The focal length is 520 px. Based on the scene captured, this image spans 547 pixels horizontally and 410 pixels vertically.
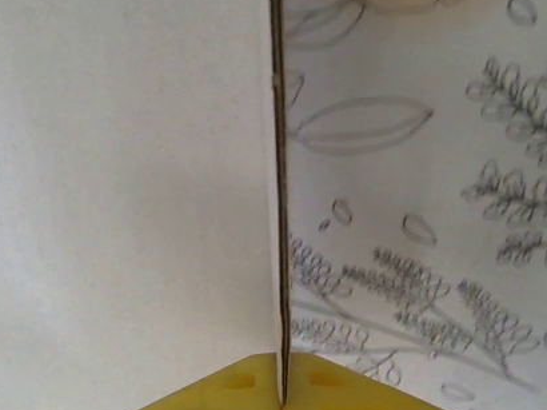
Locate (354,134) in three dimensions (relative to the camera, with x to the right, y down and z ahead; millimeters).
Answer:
(13, -11, 82)

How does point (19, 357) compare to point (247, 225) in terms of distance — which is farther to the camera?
point (19, 357)

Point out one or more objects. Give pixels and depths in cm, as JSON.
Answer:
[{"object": "upright white wall", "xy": [58, 130], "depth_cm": 9.1}]

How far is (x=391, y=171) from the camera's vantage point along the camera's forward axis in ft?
0.28

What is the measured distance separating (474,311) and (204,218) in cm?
5.1

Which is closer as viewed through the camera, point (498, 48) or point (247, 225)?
point (498, 48)

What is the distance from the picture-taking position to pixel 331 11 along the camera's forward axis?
0.244 ft

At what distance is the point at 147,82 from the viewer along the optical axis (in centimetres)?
8.4

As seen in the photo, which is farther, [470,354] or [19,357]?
[19,357]

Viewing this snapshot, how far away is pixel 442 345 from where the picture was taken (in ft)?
0.32

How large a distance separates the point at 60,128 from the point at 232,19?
37 millimetres

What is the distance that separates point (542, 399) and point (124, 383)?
8.6cm

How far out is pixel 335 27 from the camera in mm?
75

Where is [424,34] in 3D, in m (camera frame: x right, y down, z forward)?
(0.022, -0.025, 0.074)

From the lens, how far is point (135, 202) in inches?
3.76

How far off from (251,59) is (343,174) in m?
0.02

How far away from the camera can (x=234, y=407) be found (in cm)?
7.3

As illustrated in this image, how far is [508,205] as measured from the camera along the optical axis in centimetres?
8.3
